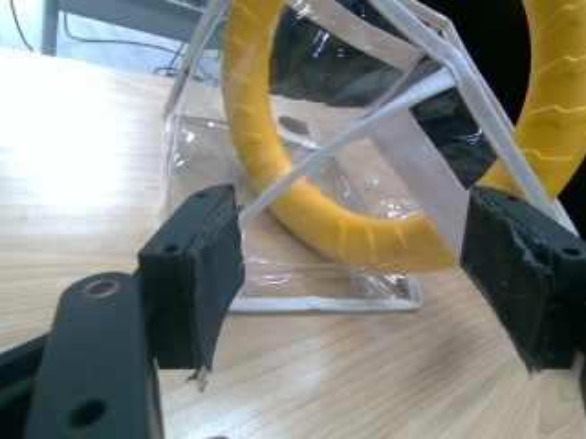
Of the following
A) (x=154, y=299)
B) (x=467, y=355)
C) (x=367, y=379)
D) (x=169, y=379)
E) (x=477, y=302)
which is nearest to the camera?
(x=154, y=299)

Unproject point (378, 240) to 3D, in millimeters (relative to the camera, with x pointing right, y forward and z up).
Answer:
(62, 281, -15)

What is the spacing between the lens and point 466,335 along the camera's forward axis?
0.329 metres

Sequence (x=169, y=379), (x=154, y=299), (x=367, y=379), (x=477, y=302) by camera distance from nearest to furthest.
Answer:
(x=154, y=299), (x=169, y=379), (x=367, y=379), (x=477, y=302)

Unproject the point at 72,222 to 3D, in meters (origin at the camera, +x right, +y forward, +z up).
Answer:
(-0.138, 0.263, -0.002)

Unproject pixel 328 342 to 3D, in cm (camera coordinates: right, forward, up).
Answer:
(2.5, 26.7, -8.3)

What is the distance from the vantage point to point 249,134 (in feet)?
1.032

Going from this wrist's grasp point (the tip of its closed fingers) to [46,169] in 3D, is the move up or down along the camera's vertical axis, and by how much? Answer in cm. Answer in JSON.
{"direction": "up", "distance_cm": 3.0}

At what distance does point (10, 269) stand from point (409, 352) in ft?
0.837

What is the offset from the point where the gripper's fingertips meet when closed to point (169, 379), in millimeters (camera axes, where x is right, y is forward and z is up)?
(-77, 102, -87)

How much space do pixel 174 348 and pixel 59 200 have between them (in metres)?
0.234

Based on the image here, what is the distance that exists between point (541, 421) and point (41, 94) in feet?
1.587

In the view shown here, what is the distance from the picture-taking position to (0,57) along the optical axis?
37.0 cm

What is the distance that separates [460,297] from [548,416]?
118 millimetres

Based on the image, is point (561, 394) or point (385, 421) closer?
point (385, 421)

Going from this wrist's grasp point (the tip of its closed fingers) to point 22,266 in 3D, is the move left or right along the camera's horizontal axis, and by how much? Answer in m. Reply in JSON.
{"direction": "left", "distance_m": 0.160}

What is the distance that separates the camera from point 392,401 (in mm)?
250

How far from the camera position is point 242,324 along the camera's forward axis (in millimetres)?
252

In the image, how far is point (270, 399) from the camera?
22.1 cm

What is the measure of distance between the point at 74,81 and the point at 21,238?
0.211 meters

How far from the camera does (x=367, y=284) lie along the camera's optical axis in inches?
12.92

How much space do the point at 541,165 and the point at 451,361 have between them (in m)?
0.168

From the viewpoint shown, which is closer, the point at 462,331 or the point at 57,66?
the point at 462,331

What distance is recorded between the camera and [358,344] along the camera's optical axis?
0.905 ft

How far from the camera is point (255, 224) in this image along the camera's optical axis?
13.06 inches

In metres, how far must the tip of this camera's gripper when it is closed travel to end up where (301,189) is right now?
0.205

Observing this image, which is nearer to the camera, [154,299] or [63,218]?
[154,299]
